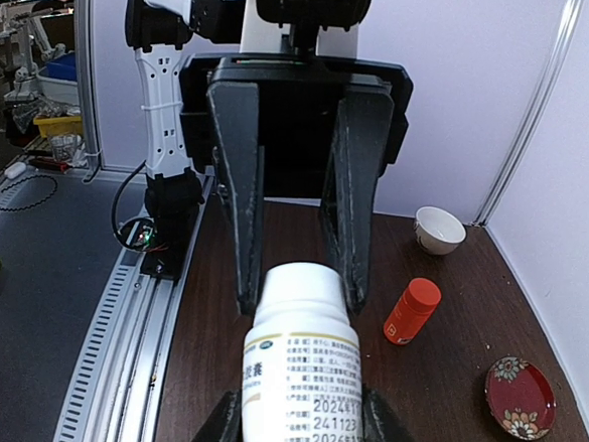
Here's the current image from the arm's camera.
Between the surface at (x=381, y=341) and the surface at (x=505, y=188), the more distant from the lens is the surface at (x=505, y=188).
As for the surface at (x=95, y=176) and the surface at (x=583, y=207), the farther away is the surface at (x=95, y=176).
In this photo, of the surface at (x=540, y=21) and the surface at (x=324, y=16), the more distant one is the surface at (x=540, y=21).
The camera's distance to the surface at (x=560, y=318) comes out to 541 mm.
